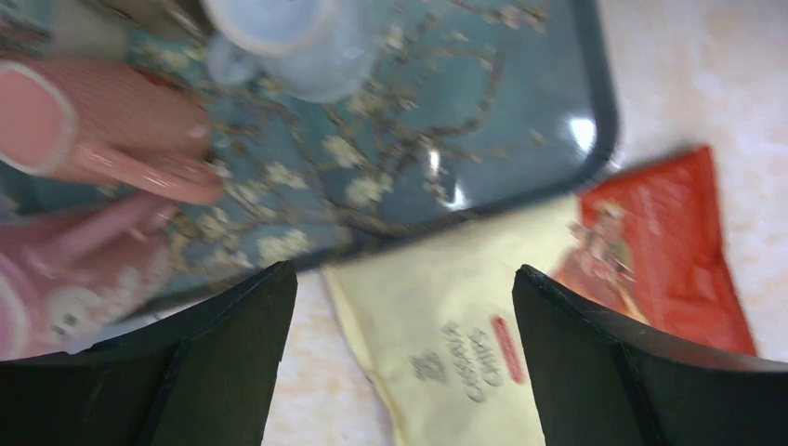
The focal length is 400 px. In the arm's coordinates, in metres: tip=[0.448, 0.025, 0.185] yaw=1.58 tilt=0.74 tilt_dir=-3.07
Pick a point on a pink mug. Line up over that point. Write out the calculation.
Pink mug: pixel (102, 127)
Going straight down, the gripper lands at: (412, 221)
Offset right in the image ~ -0.160 m
Offset up in the image ~ 0.060 m
Image right, in the arm's axes = (cos(yaw), sin(yaw)) = (cos(1.58), sin(1.58)) = (-0.009, 1.000)
Image up, in the arm's axes = (-sin(yaw), cos(yaw)) = (-1.000, -0.009)
Move = offset right * image right + offset up * image up = -0.160 * (-0.009, 1.000) + 0.060 * (-1.000, -0.009) = (-0.059, -0.161) m
Target = tip + move = (0.448, 0.025) + (-0.059, -0.161) = (0.389, -0.136) m
Length of the move = sqrt((-0.059)**2 + (-0.161)**2) = 0.171 m
Lined up before the move (within 0.02 m)? 0.171 >= 0.02, so no
